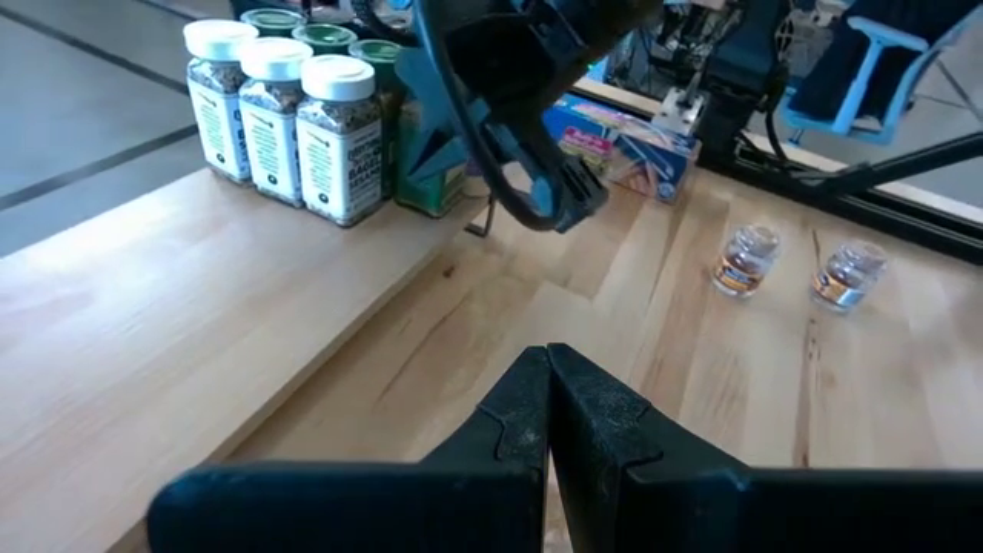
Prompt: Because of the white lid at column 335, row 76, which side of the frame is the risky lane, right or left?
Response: Left.

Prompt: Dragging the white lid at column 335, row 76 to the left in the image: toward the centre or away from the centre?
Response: Away from the centre.

